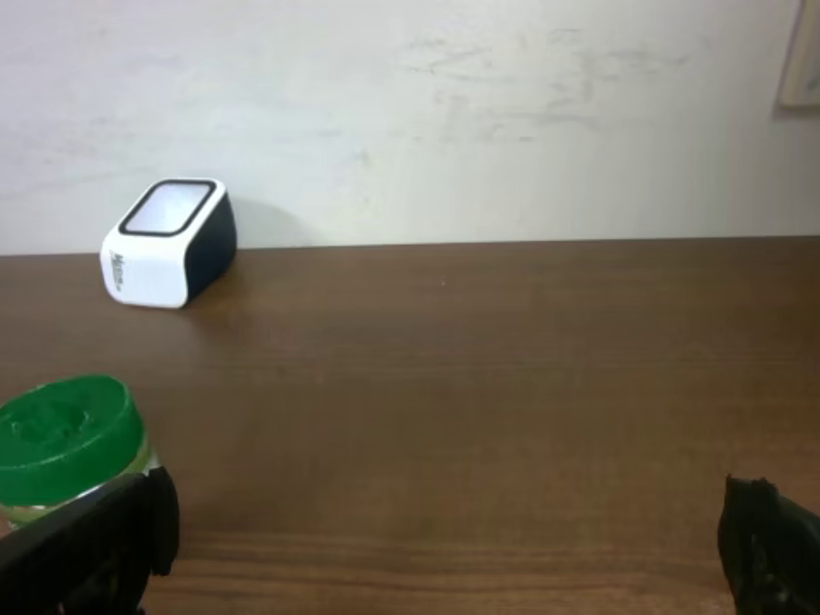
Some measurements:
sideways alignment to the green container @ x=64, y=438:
6 in left
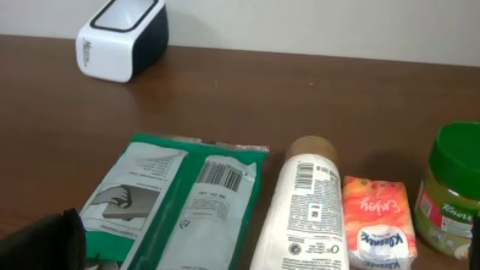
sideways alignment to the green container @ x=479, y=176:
5 in right
